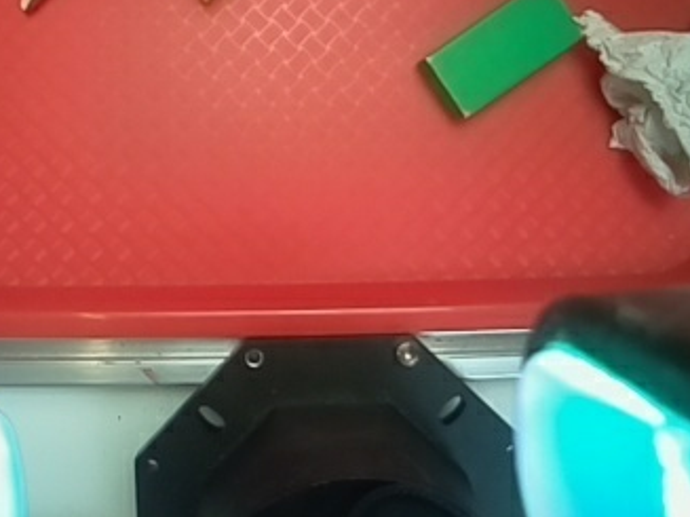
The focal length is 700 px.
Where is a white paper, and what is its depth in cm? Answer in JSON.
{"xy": [672, 93], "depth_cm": 27.8}
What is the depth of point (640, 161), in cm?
29.5
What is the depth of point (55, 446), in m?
0.29
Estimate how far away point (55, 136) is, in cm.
29.5
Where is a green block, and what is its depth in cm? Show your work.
Location: (501, 47)
Opposite edges: (441, 92), (567, 7)
Apparent size = sqrt((567 - 441)^2 + (92 - 7)^2) = 152 px
Actual size: about 6.7 cm
Distance from the camera = focal length * actual size / apparent size = 700 * 6.7 / 152 = 30.9 cm
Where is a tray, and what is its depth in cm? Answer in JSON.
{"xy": [161, 212], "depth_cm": 29.4}
